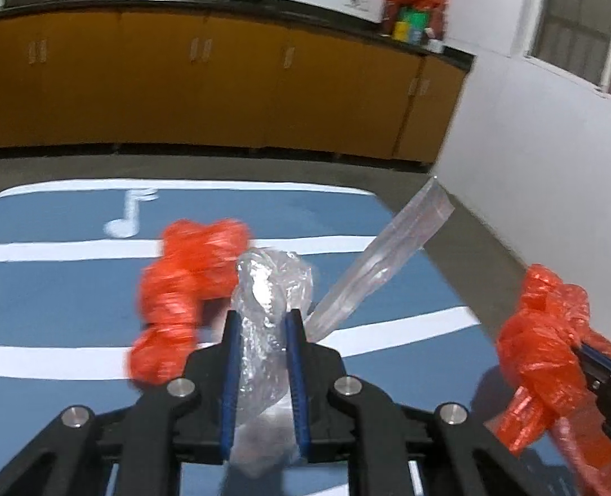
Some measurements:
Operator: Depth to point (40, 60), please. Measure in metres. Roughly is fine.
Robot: Approximately 1.00 m
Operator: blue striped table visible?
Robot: Yes
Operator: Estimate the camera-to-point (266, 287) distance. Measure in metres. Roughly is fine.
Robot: Approximately 0.12 m
